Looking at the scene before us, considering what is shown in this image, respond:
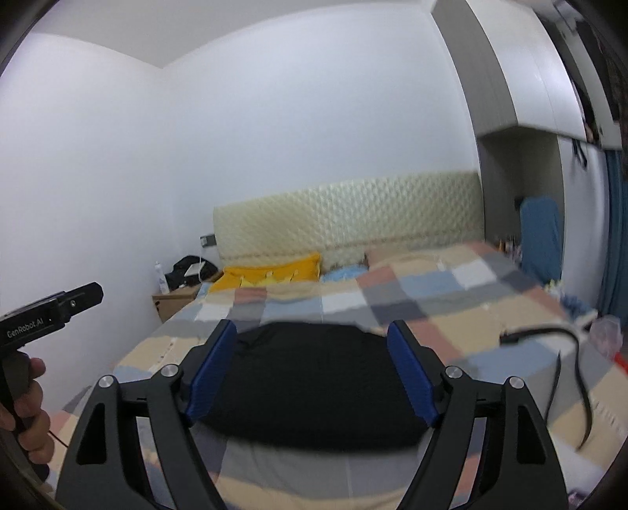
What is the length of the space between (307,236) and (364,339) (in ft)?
3.19

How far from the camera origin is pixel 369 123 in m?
1.29

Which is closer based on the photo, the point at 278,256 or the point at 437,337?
the point at 437,337

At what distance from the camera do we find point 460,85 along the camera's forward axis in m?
1.03

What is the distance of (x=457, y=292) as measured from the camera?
86.4 cm

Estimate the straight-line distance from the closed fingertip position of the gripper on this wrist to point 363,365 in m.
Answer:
0.36

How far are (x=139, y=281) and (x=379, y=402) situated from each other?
1615 mm

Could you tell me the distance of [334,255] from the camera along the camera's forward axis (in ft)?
4.72

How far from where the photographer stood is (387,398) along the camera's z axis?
1.215 ft

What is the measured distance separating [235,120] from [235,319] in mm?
1307

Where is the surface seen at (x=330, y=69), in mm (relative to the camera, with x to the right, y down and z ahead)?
(123, -1241, 1224)

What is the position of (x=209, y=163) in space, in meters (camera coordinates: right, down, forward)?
(-0.737, -0.684, 1.534)

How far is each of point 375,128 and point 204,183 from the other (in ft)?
4.03

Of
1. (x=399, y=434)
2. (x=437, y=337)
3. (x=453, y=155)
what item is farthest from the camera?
(x=453, y=155)

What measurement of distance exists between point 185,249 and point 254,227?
0.73 meters

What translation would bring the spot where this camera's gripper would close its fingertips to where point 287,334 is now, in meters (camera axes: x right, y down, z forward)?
(-0.059, 0.149, 0.444)

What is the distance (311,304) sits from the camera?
3.426 feet

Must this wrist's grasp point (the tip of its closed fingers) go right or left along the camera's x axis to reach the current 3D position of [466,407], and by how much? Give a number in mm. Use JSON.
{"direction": "right", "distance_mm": 51}

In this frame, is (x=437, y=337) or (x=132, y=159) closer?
(x=437, y=337)

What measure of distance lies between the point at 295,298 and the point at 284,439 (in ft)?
2.55

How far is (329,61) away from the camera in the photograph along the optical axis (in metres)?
1.21

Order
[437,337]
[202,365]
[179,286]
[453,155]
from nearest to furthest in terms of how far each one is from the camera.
[202,365]
[437,337]
[453,155]
[179,286]

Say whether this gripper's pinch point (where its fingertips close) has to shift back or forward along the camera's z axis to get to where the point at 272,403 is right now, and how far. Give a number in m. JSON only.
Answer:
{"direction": "forward", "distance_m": 0.259}

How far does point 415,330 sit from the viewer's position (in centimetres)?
71.6

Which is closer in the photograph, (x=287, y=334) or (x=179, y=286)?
(x=287, y=334)

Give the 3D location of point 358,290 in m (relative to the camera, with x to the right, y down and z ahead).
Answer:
(0.214, 0.144, 1.082)

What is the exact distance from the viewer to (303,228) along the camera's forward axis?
4.725ft
